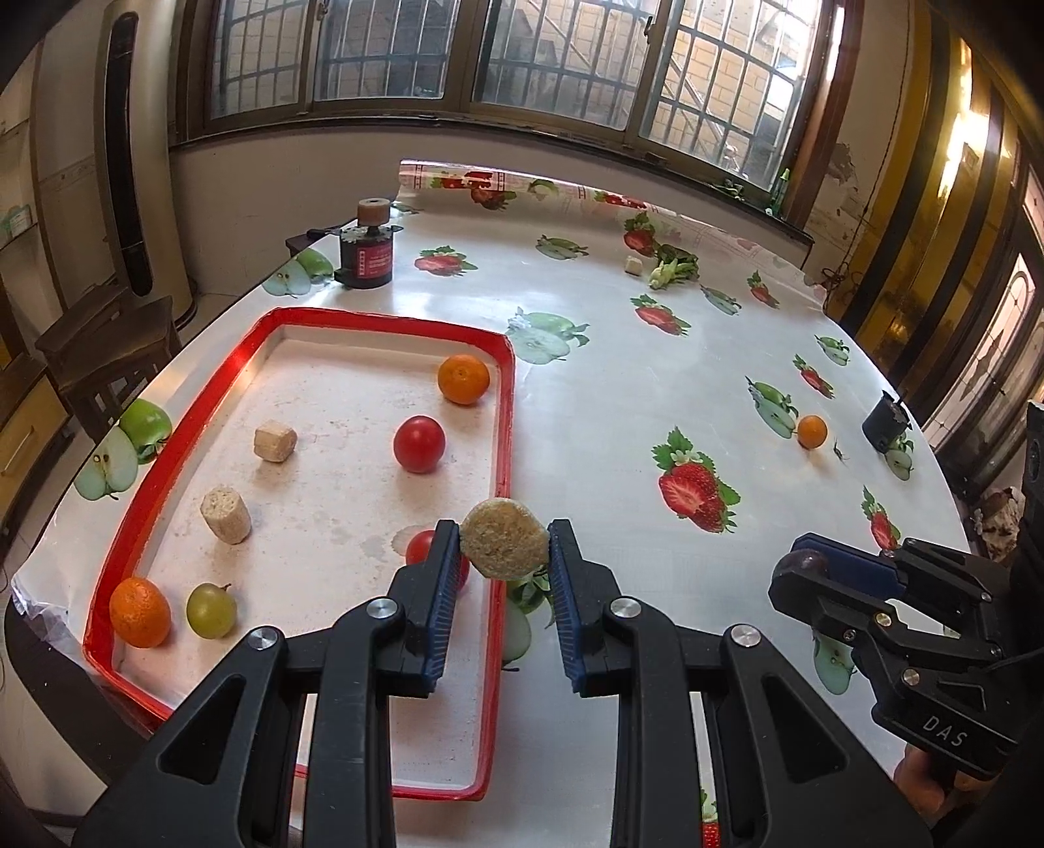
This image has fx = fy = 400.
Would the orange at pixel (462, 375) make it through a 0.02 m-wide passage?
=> no
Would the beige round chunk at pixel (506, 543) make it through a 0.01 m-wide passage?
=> no
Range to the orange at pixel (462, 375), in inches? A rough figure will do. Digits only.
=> 11
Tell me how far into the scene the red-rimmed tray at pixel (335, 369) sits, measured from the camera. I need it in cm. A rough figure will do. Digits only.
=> 29
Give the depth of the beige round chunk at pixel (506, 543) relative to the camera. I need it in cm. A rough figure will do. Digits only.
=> 11
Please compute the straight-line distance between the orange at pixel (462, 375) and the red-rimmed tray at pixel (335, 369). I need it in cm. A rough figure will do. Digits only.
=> 11
